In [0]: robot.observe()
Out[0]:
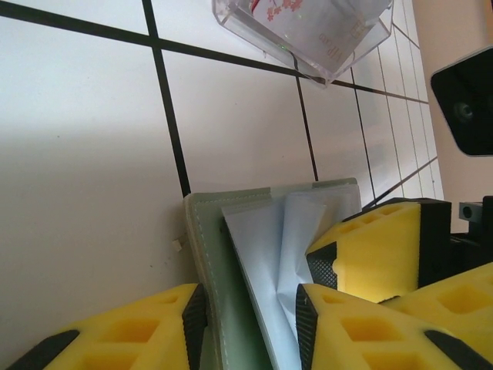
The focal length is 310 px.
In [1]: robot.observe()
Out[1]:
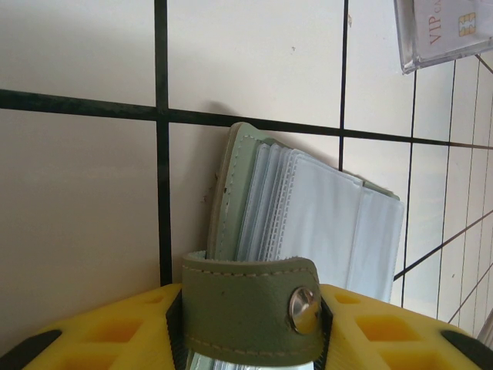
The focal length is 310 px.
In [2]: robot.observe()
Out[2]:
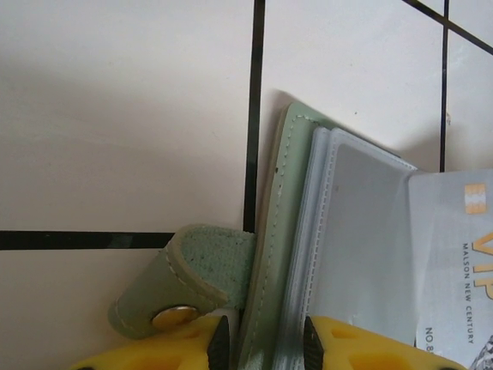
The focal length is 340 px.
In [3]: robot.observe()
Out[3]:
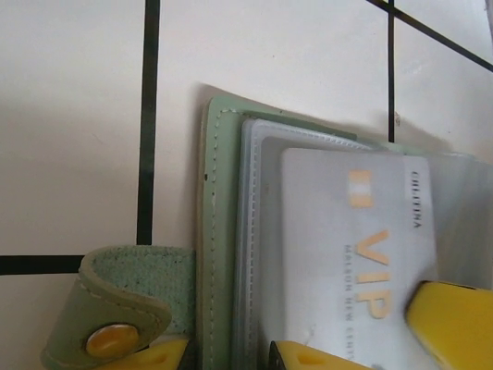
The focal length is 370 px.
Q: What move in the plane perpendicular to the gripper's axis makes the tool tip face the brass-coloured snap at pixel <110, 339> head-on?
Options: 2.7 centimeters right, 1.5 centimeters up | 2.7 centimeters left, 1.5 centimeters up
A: 2.7 centimeters left, 1.5 centimeters up
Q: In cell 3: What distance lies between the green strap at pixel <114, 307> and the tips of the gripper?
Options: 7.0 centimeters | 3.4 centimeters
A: 3.4 centimeters
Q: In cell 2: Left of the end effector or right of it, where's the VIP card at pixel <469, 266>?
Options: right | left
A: right
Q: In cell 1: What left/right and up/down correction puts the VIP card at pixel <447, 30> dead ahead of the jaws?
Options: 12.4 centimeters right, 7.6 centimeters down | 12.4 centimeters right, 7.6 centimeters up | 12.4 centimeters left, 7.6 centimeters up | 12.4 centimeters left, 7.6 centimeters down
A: 12.4 centimeters right, 7.6 centimeters up
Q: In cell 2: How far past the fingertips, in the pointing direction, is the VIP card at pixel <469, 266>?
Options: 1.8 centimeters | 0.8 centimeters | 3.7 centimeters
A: 3.7 centimeters
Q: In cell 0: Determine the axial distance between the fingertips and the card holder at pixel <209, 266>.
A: 1.5 centimeters.
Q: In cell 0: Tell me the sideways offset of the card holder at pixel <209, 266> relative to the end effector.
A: 1.4 centimeters left.
